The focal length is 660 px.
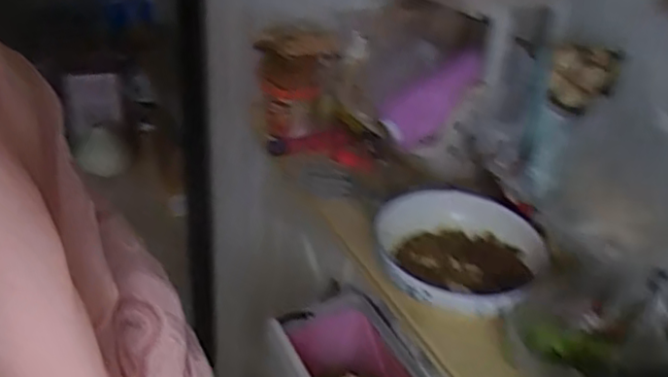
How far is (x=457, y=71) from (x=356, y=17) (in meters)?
0.209

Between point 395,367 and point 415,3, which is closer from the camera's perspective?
point 395,367

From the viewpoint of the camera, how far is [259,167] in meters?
1.258

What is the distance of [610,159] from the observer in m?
0.889

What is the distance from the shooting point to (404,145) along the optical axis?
1028 mm

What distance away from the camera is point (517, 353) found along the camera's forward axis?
754mm

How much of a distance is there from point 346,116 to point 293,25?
21.0cm

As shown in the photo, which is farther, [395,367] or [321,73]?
[321,73]

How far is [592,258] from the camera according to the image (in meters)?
0.838

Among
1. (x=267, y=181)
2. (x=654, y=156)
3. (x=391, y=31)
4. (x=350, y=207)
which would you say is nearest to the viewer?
(x=654, y=156)

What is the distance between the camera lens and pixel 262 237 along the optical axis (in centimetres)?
130.8

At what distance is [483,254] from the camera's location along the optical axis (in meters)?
0.942

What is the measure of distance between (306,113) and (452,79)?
0.840 ft

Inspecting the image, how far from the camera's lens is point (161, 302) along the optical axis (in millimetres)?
292

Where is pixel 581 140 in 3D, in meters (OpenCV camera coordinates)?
(0.345, -0.067, 0.915)

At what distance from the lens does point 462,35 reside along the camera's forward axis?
1.096m

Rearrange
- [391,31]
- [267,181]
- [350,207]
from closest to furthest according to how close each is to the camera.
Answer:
[350,207] → [391,31] → [267,181]

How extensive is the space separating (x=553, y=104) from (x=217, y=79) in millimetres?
598

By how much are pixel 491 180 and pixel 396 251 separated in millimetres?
188

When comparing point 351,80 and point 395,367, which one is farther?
point 351,80

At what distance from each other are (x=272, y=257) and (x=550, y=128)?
609 millimetres

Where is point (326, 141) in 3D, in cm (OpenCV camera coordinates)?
(-1.3, -8.5, 118.0)

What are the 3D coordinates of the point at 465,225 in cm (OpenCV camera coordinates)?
(19.5, 5.5, 97.1)
